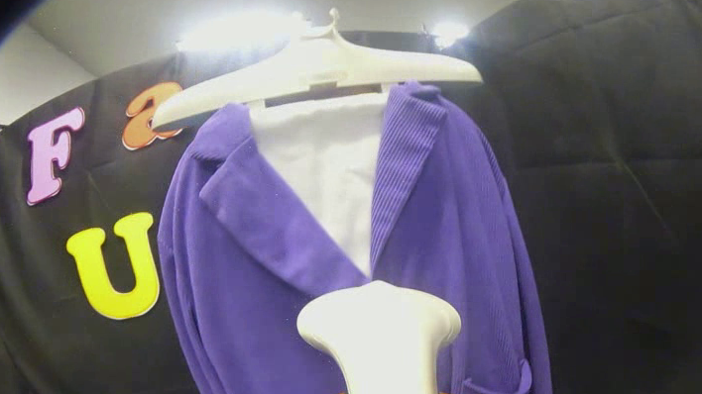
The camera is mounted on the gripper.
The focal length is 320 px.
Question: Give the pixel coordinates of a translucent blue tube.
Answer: Not in frame.

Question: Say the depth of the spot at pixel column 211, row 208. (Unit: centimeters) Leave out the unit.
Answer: 24.8

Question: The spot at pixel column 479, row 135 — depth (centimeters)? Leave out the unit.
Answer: 30.9

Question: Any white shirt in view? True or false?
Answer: True.

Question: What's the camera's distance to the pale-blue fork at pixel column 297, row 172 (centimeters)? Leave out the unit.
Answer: No pale-blue fork in this image.

